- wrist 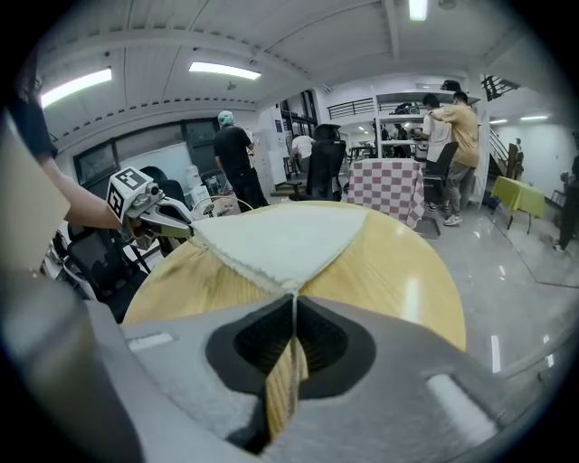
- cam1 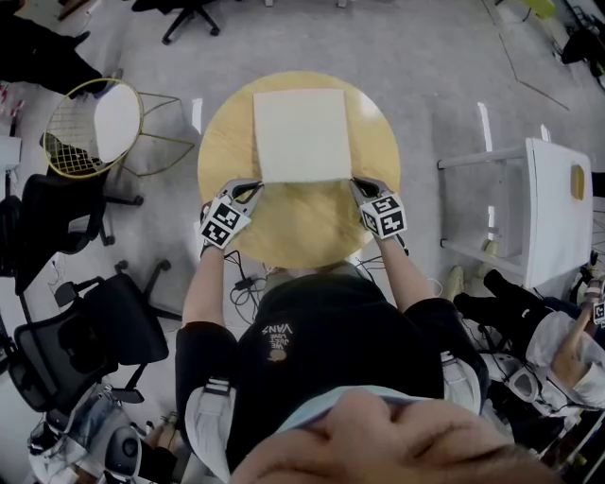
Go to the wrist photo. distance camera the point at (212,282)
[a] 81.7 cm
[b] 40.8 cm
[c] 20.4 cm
[c] 20.4 cm
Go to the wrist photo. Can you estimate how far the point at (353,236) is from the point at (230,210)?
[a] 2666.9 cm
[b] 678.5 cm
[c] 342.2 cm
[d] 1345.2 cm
[c] 342.2 cm
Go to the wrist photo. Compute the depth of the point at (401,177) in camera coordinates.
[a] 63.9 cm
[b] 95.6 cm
[b] 95.6 cm
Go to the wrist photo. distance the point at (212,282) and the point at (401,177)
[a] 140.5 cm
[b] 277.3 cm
[a] 140.5 cm
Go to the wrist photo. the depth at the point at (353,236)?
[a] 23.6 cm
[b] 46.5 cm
[a] 23.6 cm
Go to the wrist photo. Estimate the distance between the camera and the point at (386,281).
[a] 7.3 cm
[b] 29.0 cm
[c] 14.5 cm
[c] 14.5 cm
